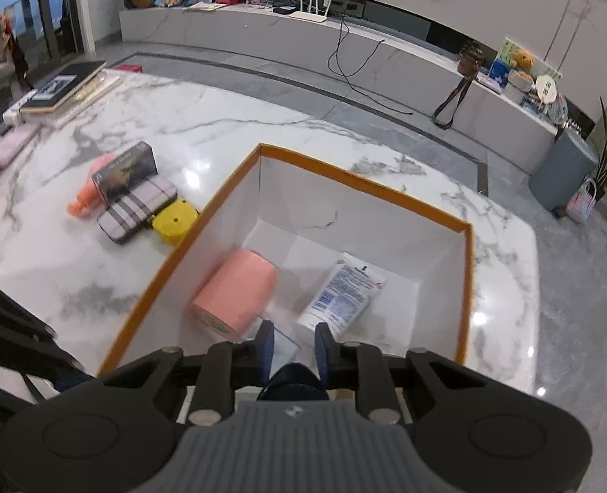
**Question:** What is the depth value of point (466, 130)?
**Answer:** 140.7 centimetres

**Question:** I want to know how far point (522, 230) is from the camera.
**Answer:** 45.0 centimetres

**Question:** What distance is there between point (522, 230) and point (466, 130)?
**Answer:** 122.9 centimetres

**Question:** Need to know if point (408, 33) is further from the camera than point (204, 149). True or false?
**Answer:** True

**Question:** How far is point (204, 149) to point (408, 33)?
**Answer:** 161.3 centimetres

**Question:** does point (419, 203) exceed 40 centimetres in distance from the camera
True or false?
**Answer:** False

